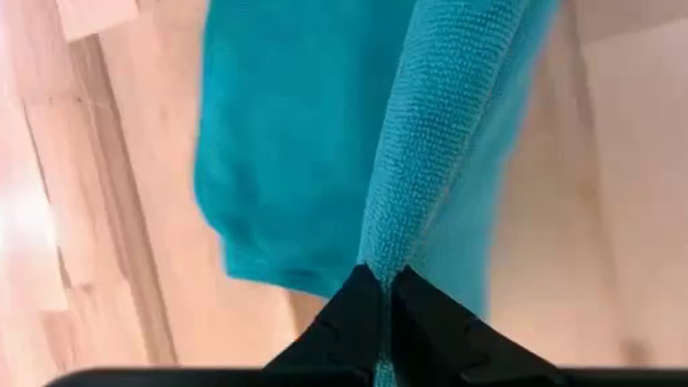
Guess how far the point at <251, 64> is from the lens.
0.187 m
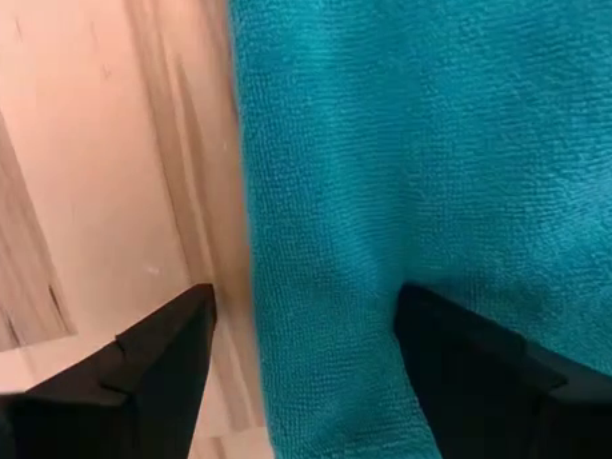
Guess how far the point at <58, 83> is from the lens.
0.089 m
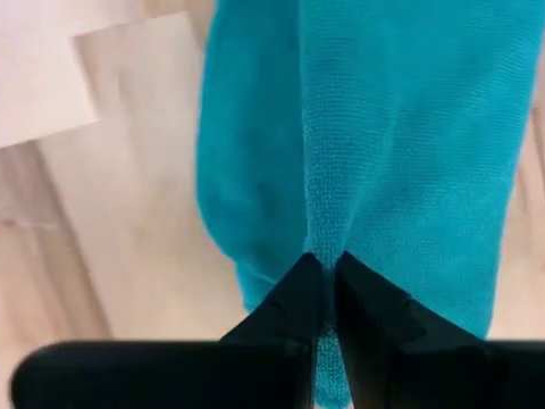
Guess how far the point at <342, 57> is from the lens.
0.124 m
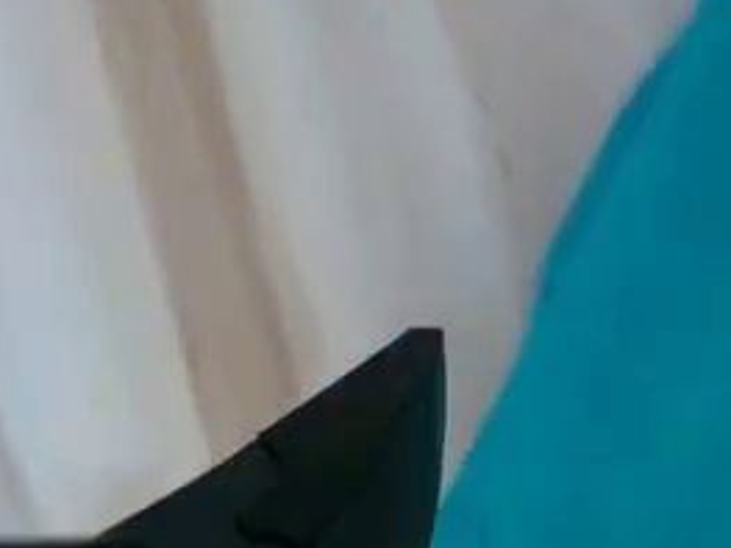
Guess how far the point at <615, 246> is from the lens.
0.196 m
